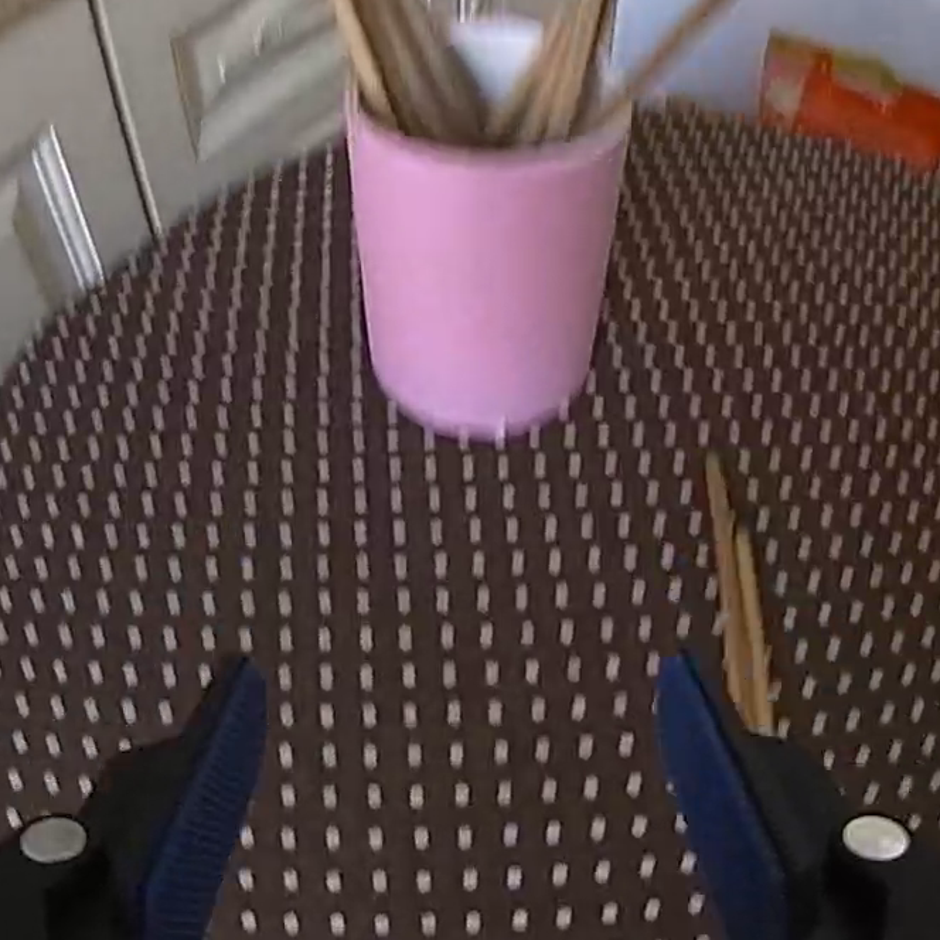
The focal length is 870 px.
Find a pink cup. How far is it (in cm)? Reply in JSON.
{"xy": [477, 245], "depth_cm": 23.2}
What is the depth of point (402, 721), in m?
0.243
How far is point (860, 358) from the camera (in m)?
0.326
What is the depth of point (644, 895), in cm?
21.0
